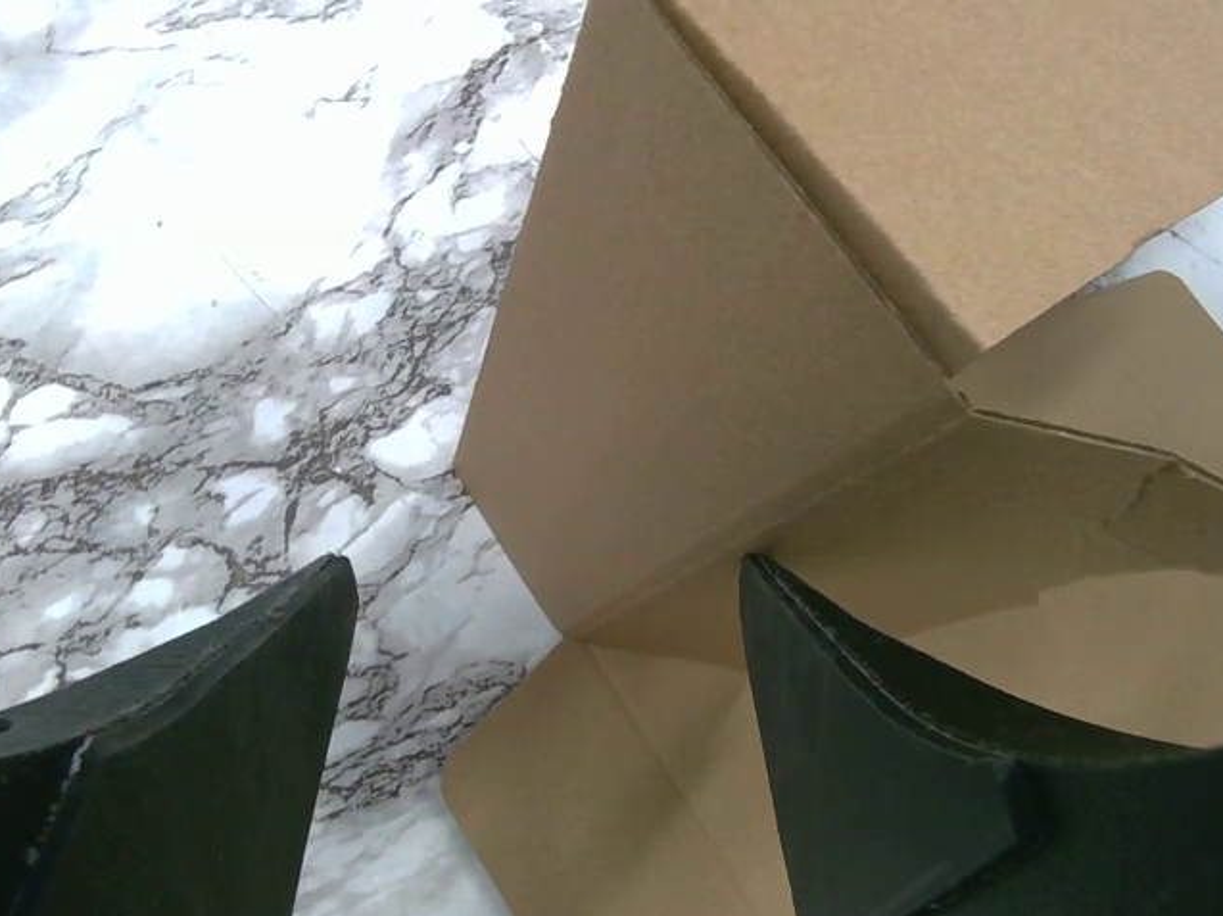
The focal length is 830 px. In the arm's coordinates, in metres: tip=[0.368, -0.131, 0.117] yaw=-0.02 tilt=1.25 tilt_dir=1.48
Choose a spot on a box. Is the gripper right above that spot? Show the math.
Box: pixel (813, 373)
Going straight down, the gripper lands at: (481, 659)
Gap right in the image: about 0.021 m
Gap up in the image: about 0.009 m
Image right, in the arm's axes = (cos(yaw), sin(yaw)) = (cos(-0.02), sin(-0.02)) = (1.000, -0.020)
Image up, in the arm's axes = (-sin(yaw), cos(yaw)) = (0.020, 1.000)
Move = gap right * image right + gap up * image up = 0.021 * (1.000, -0.020) + 0.009 * (0.020, 1.000) = (0.021, 0.009) m
New position = tip + move = (0.368, -0.131) + (0.021, 0.009) = (0.389, -0.122) m
Length of the move = sqrt(0.021^2 + 0.009^2) = 0.023 m
Lined up (within 0.02 m)? 0.023 >= 0.02, so no
